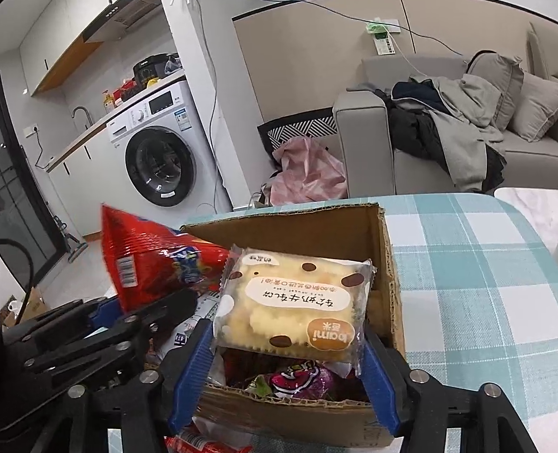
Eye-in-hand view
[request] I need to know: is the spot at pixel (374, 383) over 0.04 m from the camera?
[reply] Yes
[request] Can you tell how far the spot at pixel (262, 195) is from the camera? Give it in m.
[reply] 1.65 m
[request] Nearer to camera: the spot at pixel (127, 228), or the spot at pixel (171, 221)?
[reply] The spot at pixel (127, 228)
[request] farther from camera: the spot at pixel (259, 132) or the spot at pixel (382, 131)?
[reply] The spot at pixel (259, 132)
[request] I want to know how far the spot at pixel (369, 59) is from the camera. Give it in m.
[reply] 1.63 m
